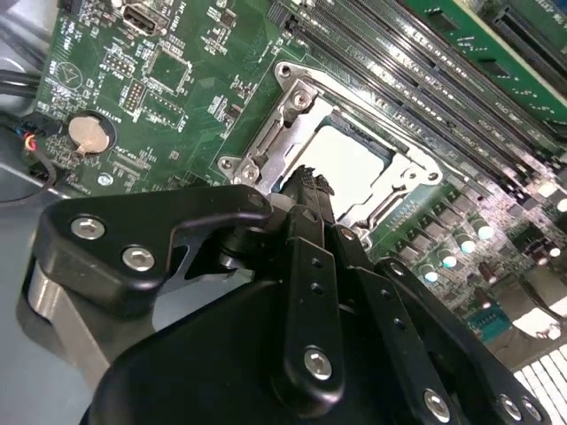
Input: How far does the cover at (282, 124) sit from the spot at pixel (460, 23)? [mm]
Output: 82 mm
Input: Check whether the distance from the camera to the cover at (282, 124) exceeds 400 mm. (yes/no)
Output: no
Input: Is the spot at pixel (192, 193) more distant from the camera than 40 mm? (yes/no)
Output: yes
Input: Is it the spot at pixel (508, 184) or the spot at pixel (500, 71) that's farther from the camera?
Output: the spot at pixel (508, 184)
